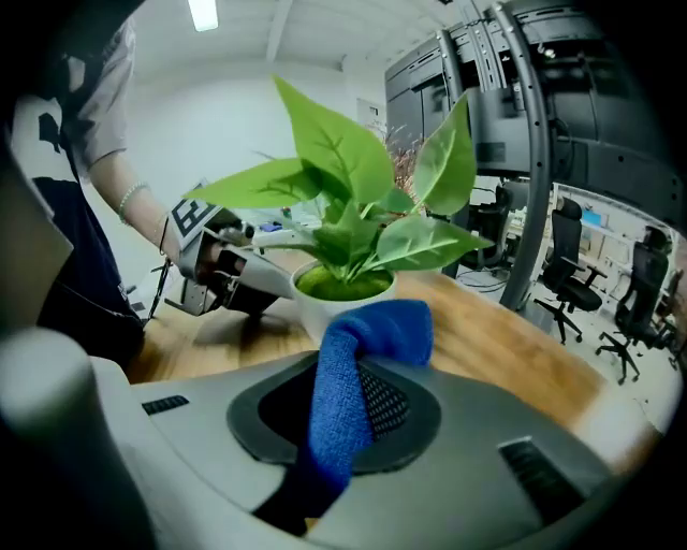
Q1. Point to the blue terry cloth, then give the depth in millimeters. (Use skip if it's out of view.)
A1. (354, 377), 61 millimetres

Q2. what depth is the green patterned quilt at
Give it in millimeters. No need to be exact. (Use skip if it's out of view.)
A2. skip

